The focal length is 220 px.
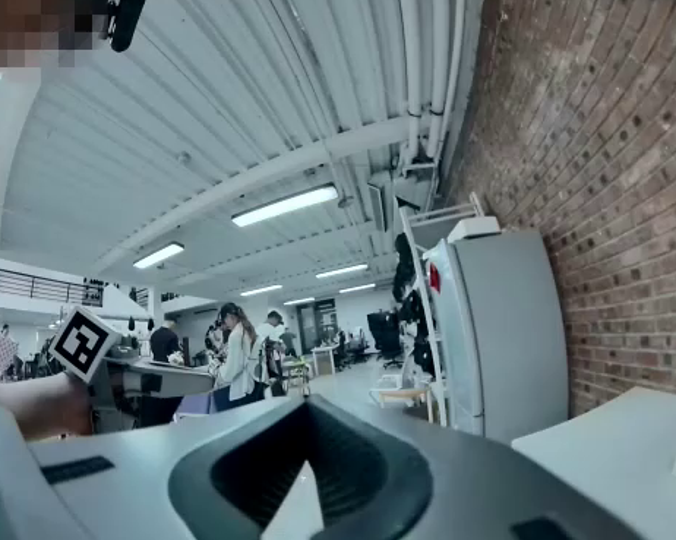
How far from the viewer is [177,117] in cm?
137.1

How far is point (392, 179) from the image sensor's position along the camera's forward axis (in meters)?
2.411

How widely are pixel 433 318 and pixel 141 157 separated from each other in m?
2.975

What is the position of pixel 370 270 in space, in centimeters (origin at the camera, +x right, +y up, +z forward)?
(67.5, 0.2, 451.5)

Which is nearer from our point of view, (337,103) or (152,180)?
(337,103)

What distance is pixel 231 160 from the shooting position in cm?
200.4

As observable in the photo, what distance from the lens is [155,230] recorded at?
2.427 meters

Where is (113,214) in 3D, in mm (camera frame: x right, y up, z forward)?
(-2961, 816, 2056)

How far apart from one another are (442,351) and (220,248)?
363.1 centimetres

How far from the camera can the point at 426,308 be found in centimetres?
149.1

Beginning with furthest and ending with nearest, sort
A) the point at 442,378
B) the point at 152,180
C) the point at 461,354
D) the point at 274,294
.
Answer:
the point at 274,294 → the point at 152,180 → the point at 442,378 → the point at 461,354

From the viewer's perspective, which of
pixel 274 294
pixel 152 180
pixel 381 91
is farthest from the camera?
pixel 274 294

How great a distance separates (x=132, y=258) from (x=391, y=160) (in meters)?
4.291

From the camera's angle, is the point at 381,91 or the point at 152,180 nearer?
the point at 381,91

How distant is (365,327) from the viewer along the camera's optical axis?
4.580 m

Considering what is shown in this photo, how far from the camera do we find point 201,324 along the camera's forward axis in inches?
159.24

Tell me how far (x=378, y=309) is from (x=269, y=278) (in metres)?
2.349

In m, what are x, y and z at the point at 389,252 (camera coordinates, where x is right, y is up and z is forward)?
(1.051, 0.358, 4.453)

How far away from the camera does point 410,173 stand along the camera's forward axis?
2239mm

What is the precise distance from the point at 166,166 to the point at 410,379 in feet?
10.891

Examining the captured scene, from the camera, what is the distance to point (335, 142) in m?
1.953

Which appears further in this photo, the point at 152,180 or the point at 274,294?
the point at 274,294

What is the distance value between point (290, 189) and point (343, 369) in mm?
3717
